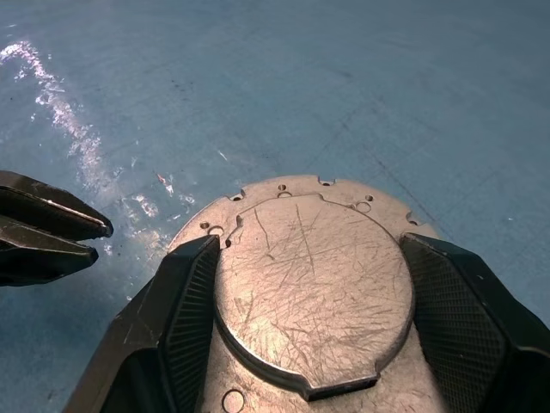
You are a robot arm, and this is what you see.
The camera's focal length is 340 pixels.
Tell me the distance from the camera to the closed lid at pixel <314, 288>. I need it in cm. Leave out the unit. 9.1
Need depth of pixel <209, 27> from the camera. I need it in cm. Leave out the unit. 30.4
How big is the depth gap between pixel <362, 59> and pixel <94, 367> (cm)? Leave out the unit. 20.6
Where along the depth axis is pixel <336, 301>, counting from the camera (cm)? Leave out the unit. 8.8
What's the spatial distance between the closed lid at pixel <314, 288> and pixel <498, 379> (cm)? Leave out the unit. 4.3
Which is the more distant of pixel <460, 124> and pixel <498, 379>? pixel <460, 124>
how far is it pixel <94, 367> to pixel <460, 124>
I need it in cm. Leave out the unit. 23.4
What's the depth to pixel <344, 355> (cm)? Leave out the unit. 7.9
